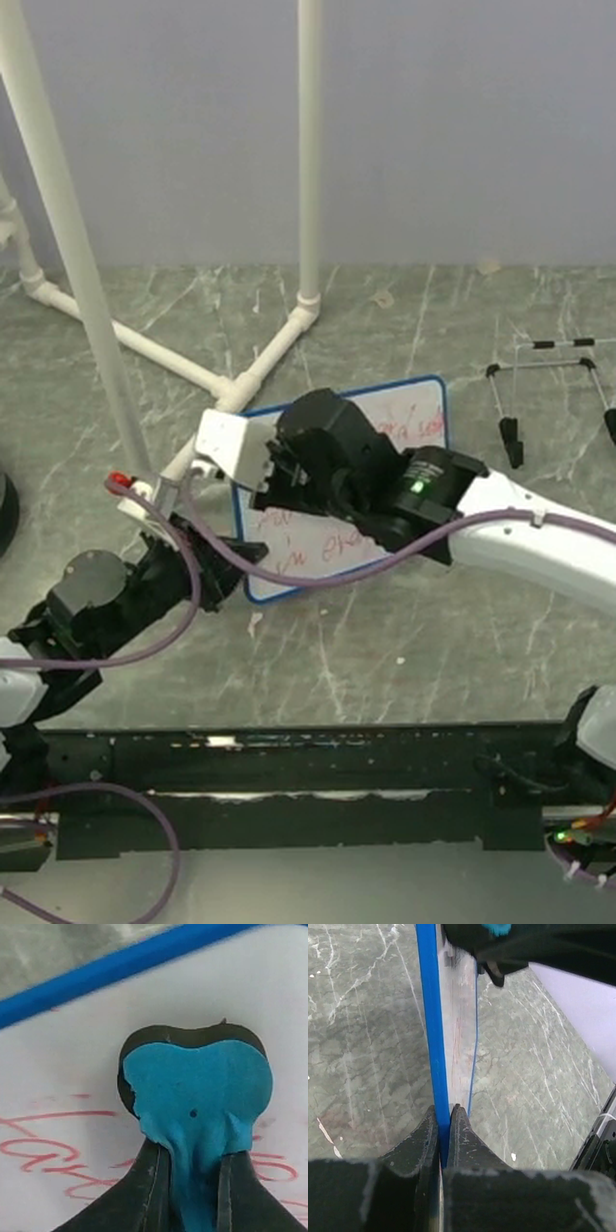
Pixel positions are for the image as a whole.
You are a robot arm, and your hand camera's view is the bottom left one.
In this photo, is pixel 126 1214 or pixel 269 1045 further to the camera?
pixel 269 1045

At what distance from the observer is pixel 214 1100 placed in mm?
124

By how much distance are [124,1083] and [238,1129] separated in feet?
0.10

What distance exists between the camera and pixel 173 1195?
10.1cm

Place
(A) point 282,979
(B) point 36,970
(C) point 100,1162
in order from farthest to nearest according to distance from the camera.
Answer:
(B) point 36,970 > (C) point 100,1162 > (A) point 282,979

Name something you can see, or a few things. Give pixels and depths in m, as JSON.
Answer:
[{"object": "teal eraser", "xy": [197, 1086], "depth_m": 0.124}]

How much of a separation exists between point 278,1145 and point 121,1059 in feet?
0.19

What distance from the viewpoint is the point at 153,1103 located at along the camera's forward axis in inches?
4.98

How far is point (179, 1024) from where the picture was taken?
5.25 inches

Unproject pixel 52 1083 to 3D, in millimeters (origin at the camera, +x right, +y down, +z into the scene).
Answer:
(-28, 2, 152)

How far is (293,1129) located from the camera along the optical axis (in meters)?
0.15

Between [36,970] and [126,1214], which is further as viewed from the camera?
[36,970]

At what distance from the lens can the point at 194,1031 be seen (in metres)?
0.13

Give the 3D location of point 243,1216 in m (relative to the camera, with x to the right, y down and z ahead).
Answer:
(0.015, 0.023, 0.086)

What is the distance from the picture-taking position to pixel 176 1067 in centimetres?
12.3

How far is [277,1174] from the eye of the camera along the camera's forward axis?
0.16 meters

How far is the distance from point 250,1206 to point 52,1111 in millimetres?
85
